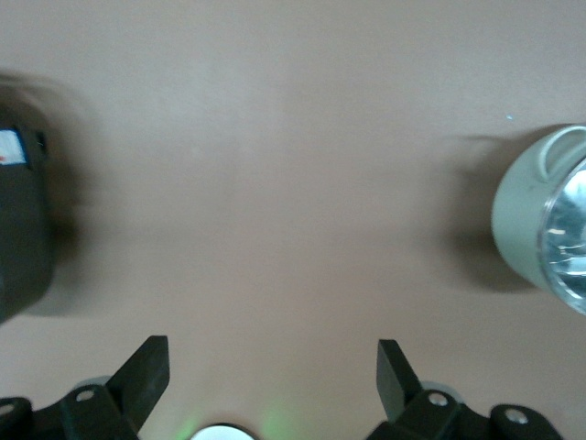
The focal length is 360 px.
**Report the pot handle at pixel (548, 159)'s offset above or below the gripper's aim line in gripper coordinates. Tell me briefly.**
Move 11.7 cm up.

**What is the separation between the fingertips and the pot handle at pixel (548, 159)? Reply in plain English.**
Distance from the fingertips to the pot handle at pixel (548, 159): 43.8 cm.

